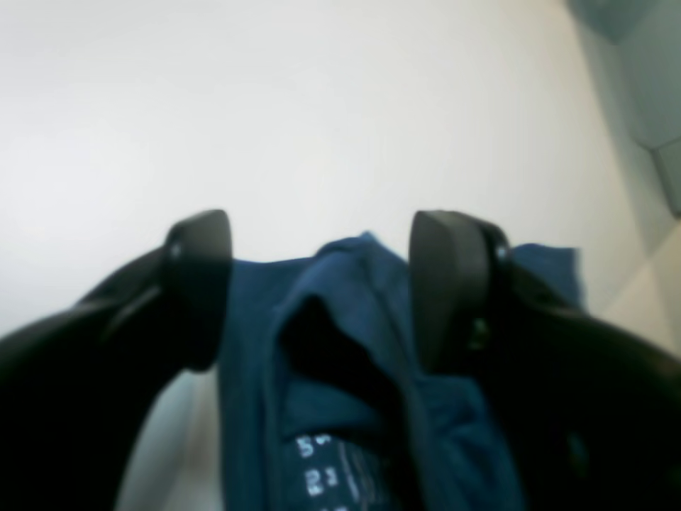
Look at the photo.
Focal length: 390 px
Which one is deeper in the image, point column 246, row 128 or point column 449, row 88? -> Point column 449, row 88.
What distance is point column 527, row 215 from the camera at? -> 12.9 in.
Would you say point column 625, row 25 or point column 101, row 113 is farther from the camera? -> Point column 625, row 25.
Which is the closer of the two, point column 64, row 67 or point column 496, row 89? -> Point column 64, row 67.
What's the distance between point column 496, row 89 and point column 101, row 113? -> 13.3 in.
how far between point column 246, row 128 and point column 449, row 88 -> 7.9 in.
